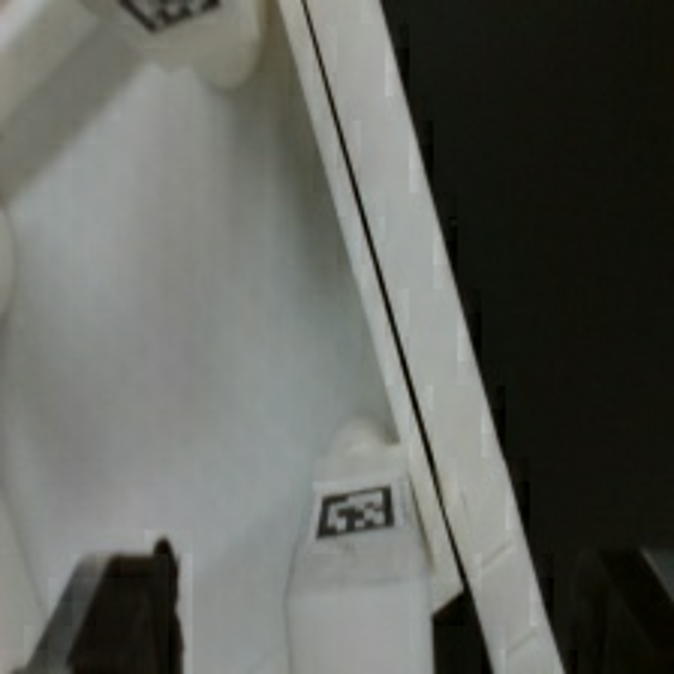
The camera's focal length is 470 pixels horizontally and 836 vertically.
| camera depth of the point at (121, 591) (millimeters) | 72 |
| depth to the point at (555, 127) (millimeters) | 173 |
| the point at (233, 100) behind the point at (329, 585) (depth) (millimeters) | 75 |
| the point at (627, 437) distance from lens (millimeters) | 181 |
| depth of the point at (624, 374) (millimeters) | 179 |
